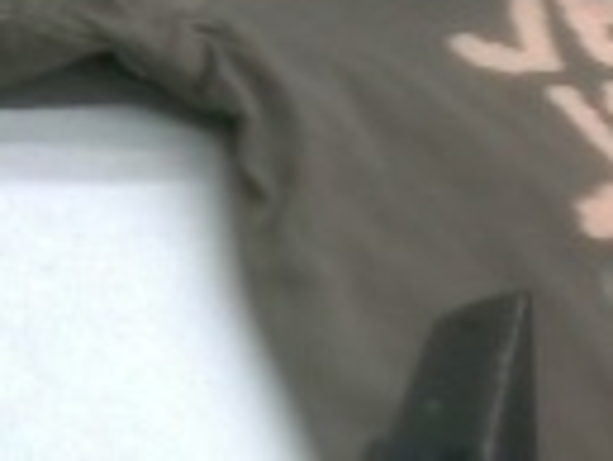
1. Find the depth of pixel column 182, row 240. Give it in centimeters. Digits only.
18.4
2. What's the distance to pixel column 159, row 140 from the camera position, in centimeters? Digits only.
19.9
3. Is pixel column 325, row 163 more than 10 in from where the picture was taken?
no
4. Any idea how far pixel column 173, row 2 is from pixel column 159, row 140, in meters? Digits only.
0.040
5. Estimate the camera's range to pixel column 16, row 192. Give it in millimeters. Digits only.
185
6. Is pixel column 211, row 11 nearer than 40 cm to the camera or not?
yes
